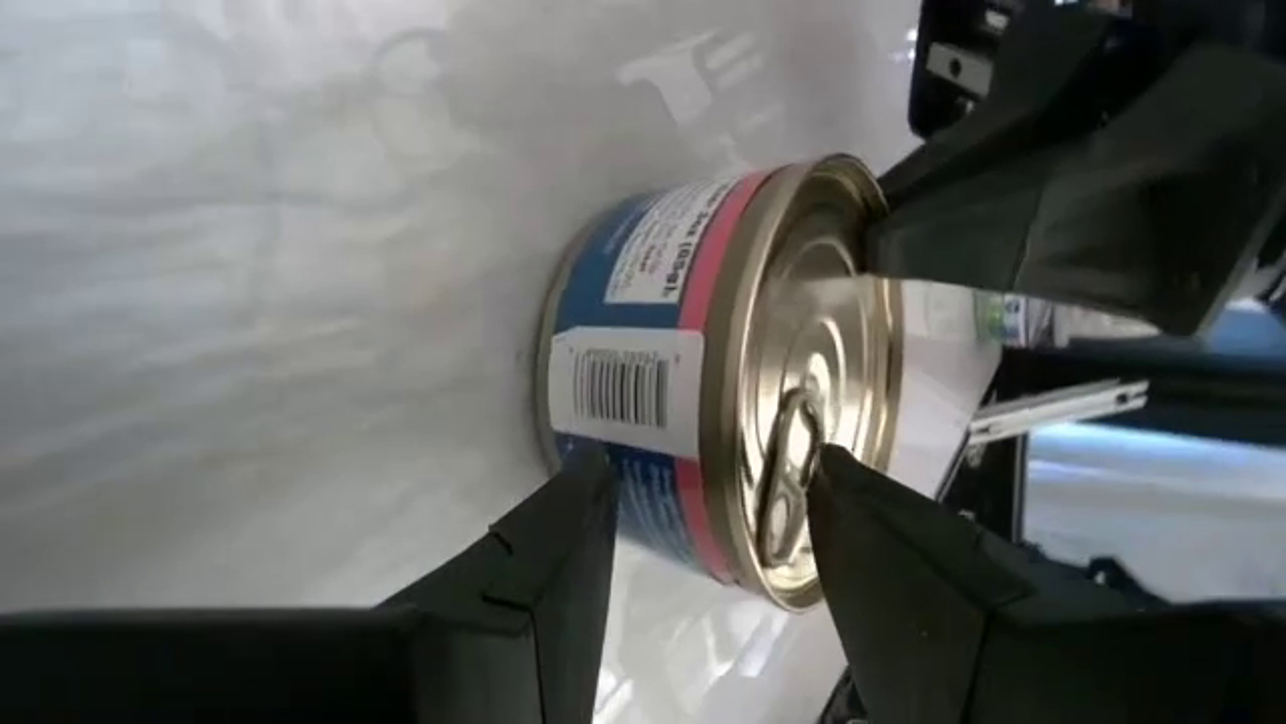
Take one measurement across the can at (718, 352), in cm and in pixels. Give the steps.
True size: about 6.9 cm
Endpoints: (707, 574), (727, 180)
Size in pixels = sqrt((727 - 707)^2 + (574 - 180)^2) = 395 px
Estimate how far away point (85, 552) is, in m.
0.070
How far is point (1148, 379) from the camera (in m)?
0.488
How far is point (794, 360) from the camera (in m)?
0.120
